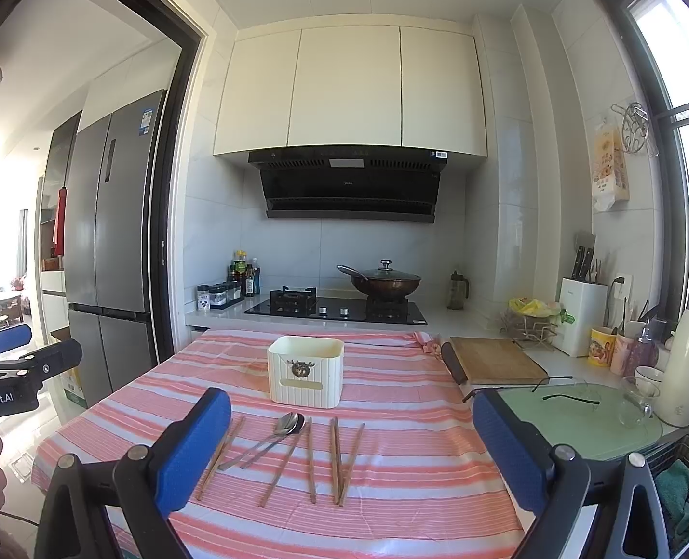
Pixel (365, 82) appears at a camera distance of 114.0cm.
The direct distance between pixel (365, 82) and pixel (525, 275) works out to 109.1cm.
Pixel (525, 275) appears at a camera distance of 104.4cm.
